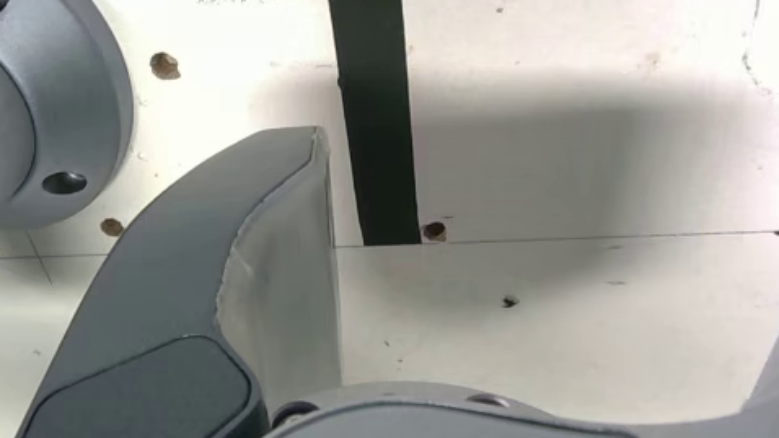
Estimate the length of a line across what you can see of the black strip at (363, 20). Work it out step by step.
True span ≈ 1.9 cm
Edge pixels: (333, 25), (402, 16)
Apparent span = √((402 − 333)² + (25 − 16)²) = 70 px
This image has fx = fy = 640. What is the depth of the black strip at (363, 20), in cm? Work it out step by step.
Depth = focal length × true span ÷ apparent span = 640 × 1.9 ÷ 70 = 17.4 cm
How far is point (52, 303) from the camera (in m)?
0.256
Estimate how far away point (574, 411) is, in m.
0.264
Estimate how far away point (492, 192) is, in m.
0.206
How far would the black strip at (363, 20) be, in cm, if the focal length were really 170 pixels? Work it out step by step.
Depth = focal length × true span ÷ apparent span = 170 × 1.9 ÷ 70 = 4.6 cm
